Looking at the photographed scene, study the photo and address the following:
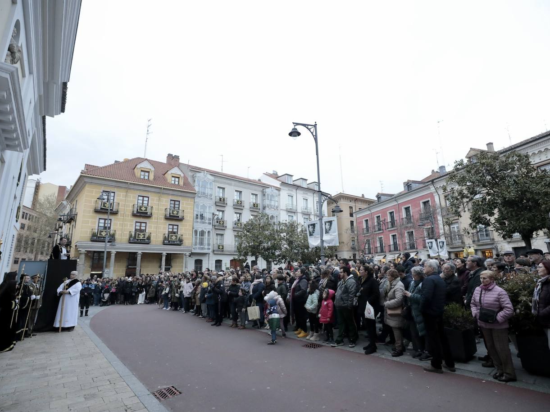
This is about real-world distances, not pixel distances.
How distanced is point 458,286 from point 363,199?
4392cm

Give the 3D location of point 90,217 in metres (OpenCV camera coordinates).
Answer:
(-18.39, 1.10, 29.38)

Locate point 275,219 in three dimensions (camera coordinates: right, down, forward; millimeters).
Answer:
(-1, 1929, 42501)

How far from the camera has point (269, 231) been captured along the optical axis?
1065 inches

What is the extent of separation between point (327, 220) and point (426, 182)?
2877 centimetres

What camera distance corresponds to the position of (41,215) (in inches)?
1550

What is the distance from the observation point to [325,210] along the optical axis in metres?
51.9

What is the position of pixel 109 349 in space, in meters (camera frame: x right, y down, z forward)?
(-4.35, 3.77, 7.76)

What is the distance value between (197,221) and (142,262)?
763 centimetres

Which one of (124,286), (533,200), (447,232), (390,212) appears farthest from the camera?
(390,212)

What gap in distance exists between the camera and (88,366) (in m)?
6.24

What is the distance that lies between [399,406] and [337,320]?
4.06 meters

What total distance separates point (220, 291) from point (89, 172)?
26.2 m

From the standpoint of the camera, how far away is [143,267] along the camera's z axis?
31800mm

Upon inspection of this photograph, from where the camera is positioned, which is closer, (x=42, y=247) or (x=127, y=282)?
(x=127, y=282)

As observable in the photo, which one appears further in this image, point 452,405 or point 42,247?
point 42,247

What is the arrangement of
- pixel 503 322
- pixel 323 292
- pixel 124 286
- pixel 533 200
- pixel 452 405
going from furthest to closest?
pixel 124 286 > pixel 533 200 > pixel 323 292 > pixel 503 322 > pixel 452 405

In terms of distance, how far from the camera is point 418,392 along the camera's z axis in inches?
176

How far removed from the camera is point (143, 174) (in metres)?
34.0

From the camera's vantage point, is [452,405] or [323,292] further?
[323,292]

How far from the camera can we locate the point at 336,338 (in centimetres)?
759

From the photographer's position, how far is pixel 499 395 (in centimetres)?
425

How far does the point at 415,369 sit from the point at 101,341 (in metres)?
8.45
